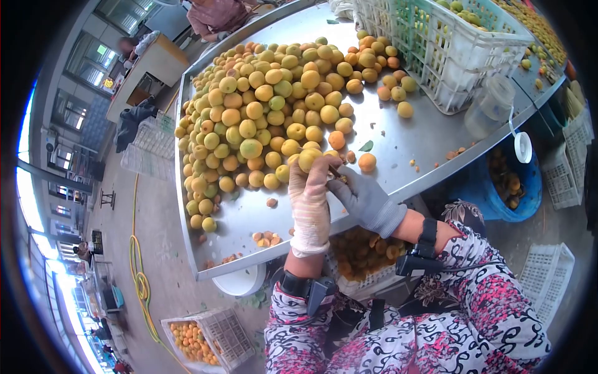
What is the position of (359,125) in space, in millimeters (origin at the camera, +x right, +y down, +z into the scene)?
(126, -157, 448)

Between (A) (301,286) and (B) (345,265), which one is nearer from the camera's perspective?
(A) (301,286)

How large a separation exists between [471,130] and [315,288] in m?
0.494

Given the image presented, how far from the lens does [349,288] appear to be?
1.805 feet

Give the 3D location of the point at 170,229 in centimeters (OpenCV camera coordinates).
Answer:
(-102.0, 30.3, 110.7)

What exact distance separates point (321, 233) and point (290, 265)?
7.5cm

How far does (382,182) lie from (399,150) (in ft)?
0.293

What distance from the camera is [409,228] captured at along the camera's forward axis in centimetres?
23.9

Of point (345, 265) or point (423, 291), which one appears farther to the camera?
point (345, 265)

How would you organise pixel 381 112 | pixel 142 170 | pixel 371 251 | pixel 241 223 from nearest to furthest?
1. pixel 381 112
2. pixel 241 223
3. pixel 371 251
4. pixel 142 170

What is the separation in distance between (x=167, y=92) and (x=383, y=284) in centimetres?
261.0

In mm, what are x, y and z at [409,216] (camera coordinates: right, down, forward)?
(143, 41, 243)

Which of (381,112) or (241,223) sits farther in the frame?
(241,223)

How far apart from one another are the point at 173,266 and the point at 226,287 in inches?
31.42

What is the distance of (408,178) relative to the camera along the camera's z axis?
37.9cm

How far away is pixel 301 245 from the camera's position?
26.5cm

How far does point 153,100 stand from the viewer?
1.784 meters

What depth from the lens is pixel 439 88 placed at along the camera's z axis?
333 millimetres

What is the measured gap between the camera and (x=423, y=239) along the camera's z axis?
22.4 centimetres

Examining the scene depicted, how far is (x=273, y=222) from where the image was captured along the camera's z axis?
1.522 feet

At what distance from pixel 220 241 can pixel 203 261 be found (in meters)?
0.099

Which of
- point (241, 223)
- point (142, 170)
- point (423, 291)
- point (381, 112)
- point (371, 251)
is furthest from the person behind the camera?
point (142, 170)

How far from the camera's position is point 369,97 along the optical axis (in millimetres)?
455
